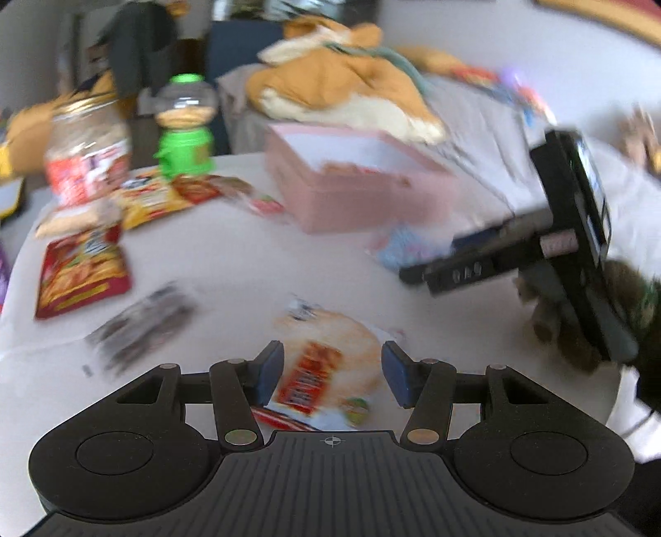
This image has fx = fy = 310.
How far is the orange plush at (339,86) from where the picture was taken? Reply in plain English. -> The orange plush at (339,86) is at a depth of 93.7 cm.
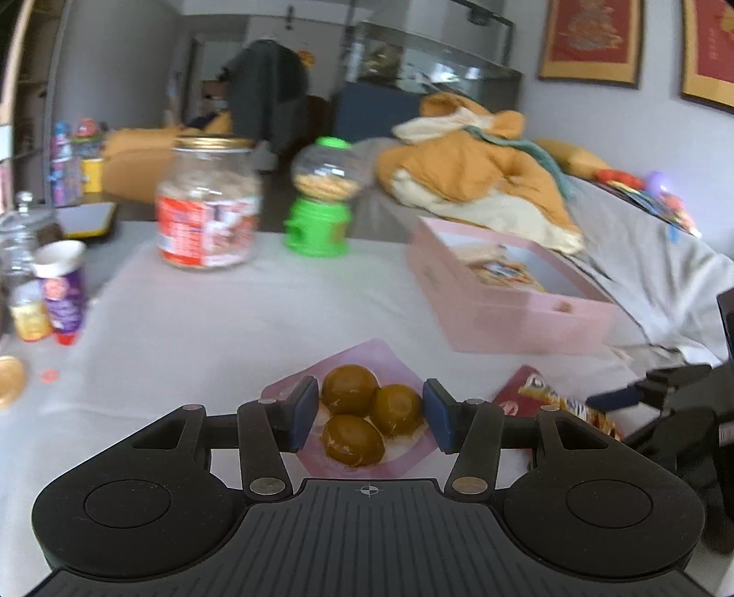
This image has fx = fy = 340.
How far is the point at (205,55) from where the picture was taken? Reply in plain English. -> The point at (205,55) is at a depth of 388.6 cm.
